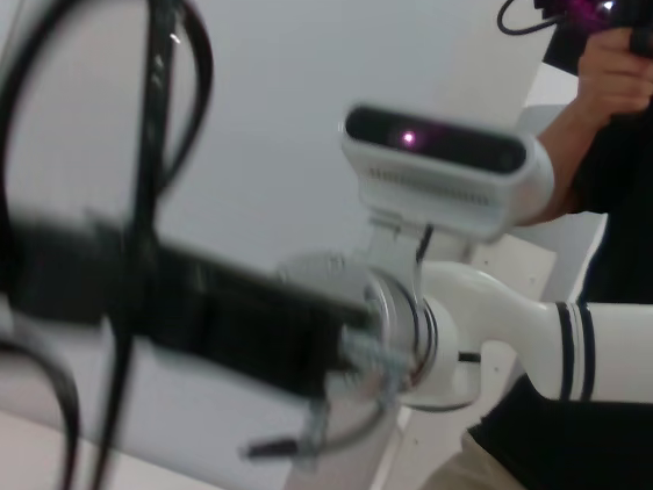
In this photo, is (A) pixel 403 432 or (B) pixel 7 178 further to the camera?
(A) pixel 403 432

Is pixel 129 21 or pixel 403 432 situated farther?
pixel 403 432

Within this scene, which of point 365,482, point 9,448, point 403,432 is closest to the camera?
point 9,448

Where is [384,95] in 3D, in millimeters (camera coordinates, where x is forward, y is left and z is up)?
(654, -53, 138)

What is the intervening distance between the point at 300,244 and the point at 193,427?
20.3cm

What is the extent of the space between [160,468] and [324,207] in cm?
29.1

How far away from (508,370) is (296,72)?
118.7 centimetres

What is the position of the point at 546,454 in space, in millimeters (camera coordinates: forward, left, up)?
(803, -249, -237)

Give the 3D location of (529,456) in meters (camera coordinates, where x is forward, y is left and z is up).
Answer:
(0.825, -0.235, -0.247)

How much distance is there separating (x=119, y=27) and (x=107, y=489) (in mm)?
399

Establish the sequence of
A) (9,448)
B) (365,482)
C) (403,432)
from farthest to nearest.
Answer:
(403,432), (365,482), (9,448)

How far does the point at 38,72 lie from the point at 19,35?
0.115 ft

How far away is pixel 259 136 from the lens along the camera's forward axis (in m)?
0.651

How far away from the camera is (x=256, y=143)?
2.137 feet

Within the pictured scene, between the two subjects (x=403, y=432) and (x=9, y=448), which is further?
(x=403, y=432)

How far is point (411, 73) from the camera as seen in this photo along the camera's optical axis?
65.3cm

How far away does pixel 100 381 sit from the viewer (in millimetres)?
670

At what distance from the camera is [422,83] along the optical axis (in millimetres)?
655

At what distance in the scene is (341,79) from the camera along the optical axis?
649 mm

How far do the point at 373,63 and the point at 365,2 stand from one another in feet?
0.175

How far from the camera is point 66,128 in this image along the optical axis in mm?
642

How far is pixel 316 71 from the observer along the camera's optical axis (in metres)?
0.647

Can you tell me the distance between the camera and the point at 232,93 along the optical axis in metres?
0.645
